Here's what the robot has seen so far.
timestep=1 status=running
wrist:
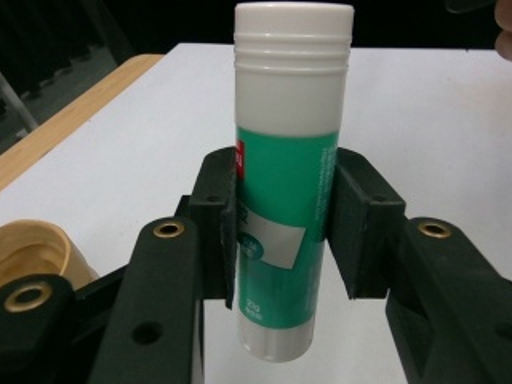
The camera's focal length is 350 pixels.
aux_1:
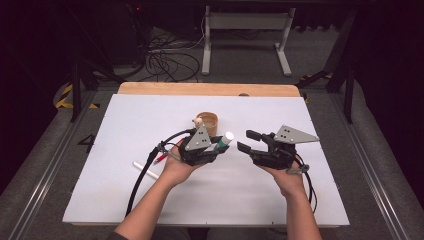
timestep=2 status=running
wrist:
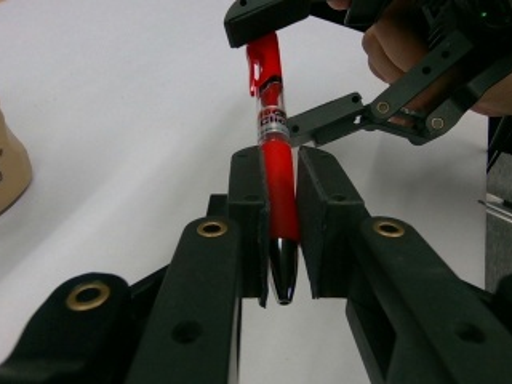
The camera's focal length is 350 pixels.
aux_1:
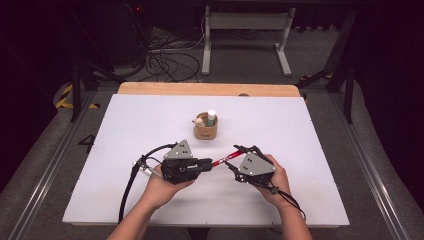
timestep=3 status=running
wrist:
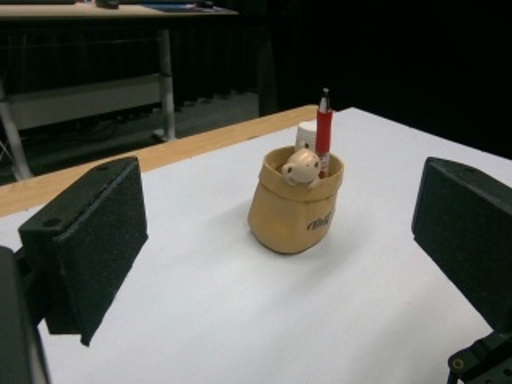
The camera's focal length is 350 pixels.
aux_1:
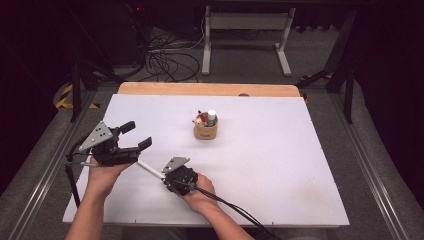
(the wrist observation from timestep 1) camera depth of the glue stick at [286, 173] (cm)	8.9
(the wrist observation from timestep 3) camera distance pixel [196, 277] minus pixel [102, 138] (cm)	-176.3
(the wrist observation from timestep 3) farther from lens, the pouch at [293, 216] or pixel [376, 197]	pixel [376, 197]
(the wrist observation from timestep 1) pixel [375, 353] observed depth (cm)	17.8
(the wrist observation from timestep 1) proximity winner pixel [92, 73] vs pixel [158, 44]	pixel [158, 44]
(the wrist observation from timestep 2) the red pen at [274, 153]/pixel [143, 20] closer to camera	red pen at [274, 153]
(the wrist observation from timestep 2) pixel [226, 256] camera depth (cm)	6.7
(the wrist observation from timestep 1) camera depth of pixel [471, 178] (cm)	24.9
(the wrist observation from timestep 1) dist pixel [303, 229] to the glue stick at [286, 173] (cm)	1.7
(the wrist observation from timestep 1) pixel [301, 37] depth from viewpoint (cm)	7.5
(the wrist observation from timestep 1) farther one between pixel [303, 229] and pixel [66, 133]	pixel [66, 133]
